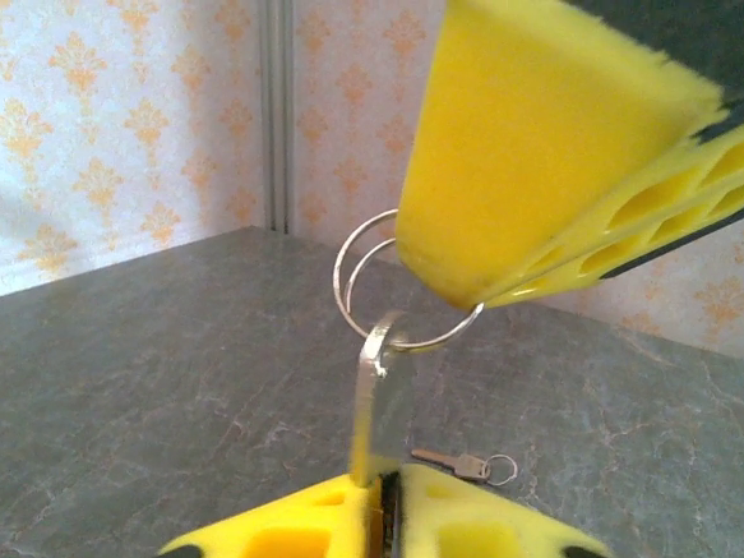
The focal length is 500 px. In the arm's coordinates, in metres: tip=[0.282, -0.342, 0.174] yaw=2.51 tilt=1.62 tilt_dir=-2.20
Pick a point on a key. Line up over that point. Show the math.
Key: pixel (471, 469)
Where the gripper would land: (385, 493)
Error right in the image ≈ 0.067 m
Error up in the image ≈ 0.188 m
Image right, in the arm's axes = (cos(yaw), sin(yaw)) = (cos(2.51), sin(2.51)) = (-0.807, 0.590)
Image up, in the arm's axes = (-sin(yaw), cos(yaw)) = (-0.590, -0.807)
Move = error right × image right + error up × image up = 0.067 × (-0.807, 0.590) + 0.188 × (-0.590, -0.807) = (-0.165, -0.112) m
New position = tip + move = (0.282, -0.342) + (-0.165, -0.112) = (0.117, -0.454) m
Distance to move = √((-0.165)² + (-0.112)²) = 0.199 m
Lined up before the move (within 0.02 m)? 0.199 ≥ 0.02, so no
